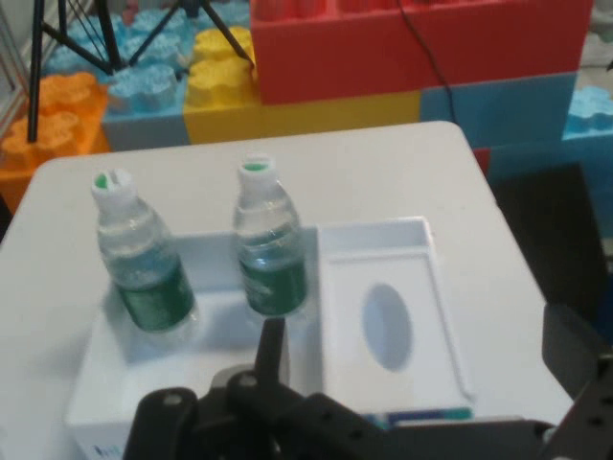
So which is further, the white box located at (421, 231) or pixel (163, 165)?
Pixel (163, 165) sits farther back.

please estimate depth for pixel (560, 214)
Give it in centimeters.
I'd estimate 118.9 cm.

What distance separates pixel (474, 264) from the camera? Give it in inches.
Depth: 24.5 in.

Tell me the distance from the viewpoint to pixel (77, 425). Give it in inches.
About 16.8 in.

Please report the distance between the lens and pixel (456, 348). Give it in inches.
Estimated at 17.7 in.

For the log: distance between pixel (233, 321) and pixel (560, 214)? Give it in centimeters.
Just about 85.3 cm.

